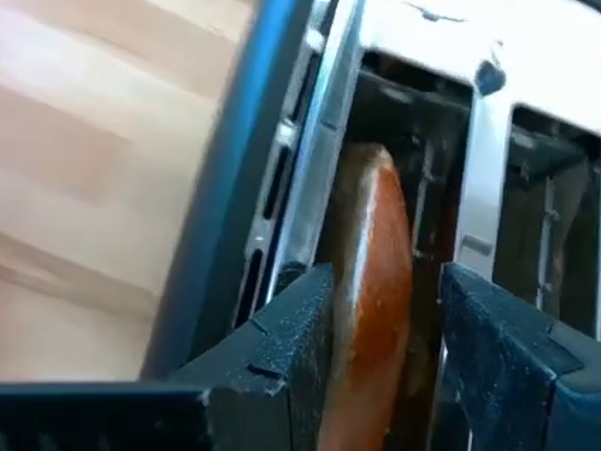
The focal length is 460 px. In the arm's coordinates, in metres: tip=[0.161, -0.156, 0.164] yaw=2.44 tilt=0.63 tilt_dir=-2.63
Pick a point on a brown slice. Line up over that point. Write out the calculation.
Brown slice: at (374, 285)
Where the gripper would land: (396, 290)
Offset right in the picture ≈ -0.006 m
Offset up in the picture ≈ 0.001 m
Picture right, in the arm's axes = (cos(yaw), sin(yaw)) = (cos(2.44), sin(2.44)) = (-0.764, 0.645)
Picture up, in the arm's axes = (-sin(yaw), cos(yaw)) = (-0.645, -0.764)
Move = offset right × picture right + offset up × picture up = -0.006 × (-0.764, 0.645) + 0.001 × (-0.645, -0.764) = (0.004, -0.005) m
Goal = tip + move = (0.161, -0.156) + (0.004, -0.005) = (0.165, -0.161) m
Distance to move = √(0.004² + (-0.005)²) = 0.006 m
Already lined up (within 0.02 m)? 0.006 < 0.02, so yes
